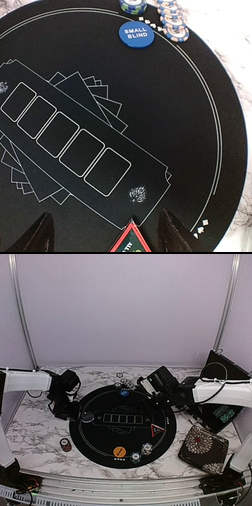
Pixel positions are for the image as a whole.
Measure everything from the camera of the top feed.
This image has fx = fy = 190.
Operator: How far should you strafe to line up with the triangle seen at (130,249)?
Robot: 2.8 cm right, approximately.
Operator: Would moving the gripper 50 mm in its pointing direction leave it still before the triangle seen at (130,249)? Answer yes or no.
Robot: No.
